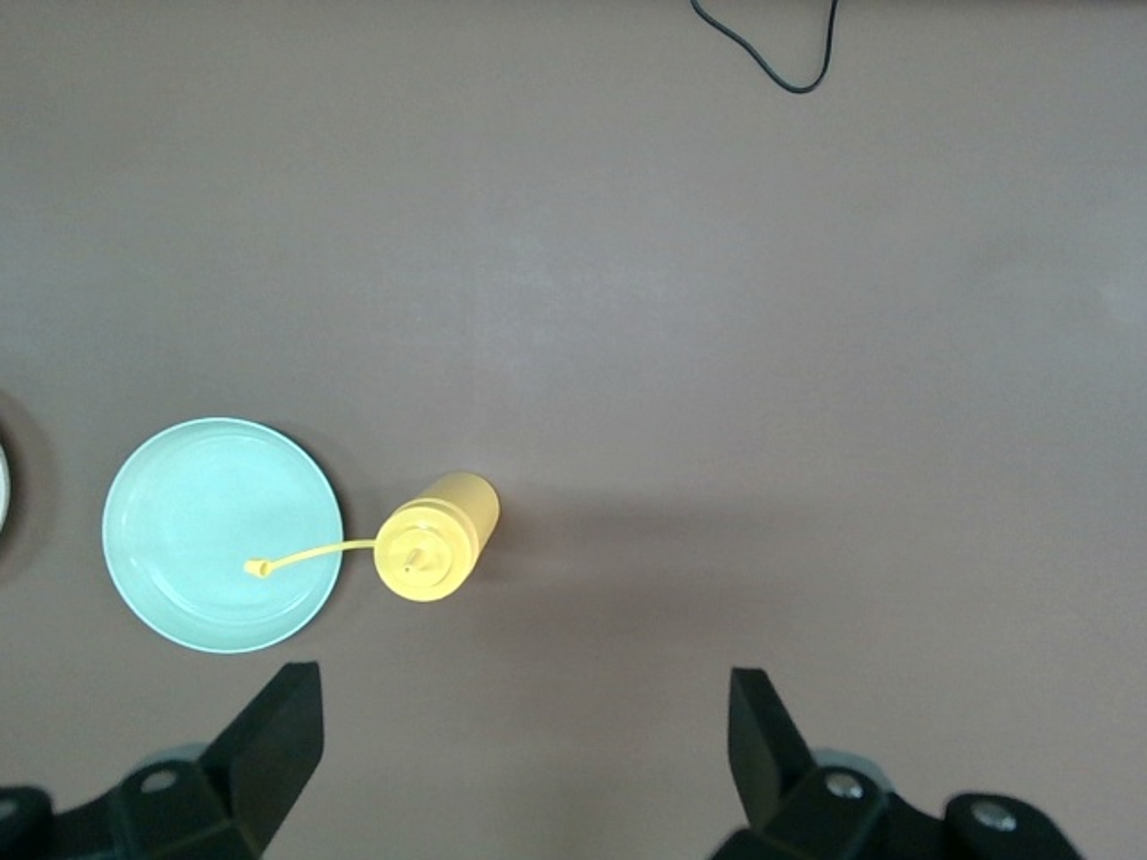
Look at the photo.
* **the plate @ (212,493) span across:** 0.194 m
